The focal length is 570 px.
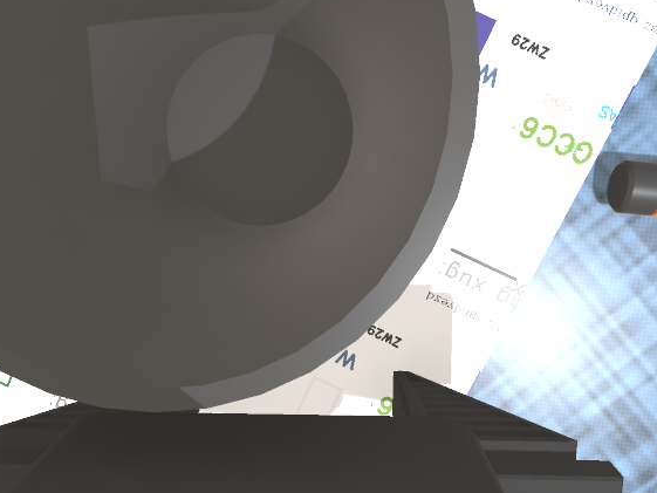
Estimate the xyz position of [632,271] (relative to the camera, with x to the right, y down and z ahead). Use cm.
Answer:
(8.5, 0.7, 16.2)

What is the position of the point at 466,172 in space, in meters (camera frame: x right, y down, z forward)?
(0.036, -0.019, 0.152)

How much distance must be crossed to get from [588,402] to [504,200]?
0.216 feet

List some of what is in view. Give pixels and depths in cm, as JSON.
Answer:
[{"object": "cup", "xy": [172, 146], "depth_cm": 15.1}]

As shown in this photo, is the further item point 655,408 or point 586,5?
point 655,408

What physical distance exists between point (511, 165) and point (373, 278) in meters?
0.094

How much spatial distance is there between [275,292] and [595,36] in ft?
0.355

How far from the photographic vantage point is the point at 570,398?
168 mm

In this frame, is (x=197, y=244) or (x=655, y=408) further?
(x=655, y=408)

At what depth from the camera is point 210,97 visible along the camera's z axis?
0.148 meters

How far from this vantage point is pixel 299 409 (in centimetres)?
16.3

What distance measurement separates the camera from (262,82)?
0.147m

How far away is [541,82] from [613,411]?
0.315 feet

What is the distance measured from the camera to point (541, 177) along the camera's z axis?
151mm

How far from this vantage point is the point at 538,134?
0.490 feet

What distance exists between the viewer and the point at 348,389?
0.530ft

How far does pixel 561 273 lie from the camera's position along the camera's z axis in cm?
16.3
